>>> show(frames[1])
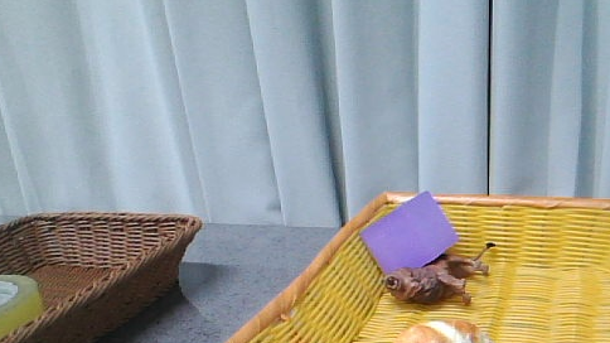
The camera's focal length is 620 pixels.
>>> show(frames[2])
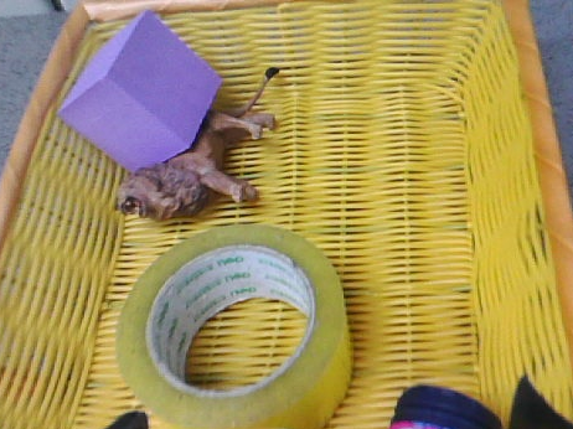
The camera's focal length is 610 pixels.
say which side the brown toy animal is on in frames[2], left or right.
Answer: left
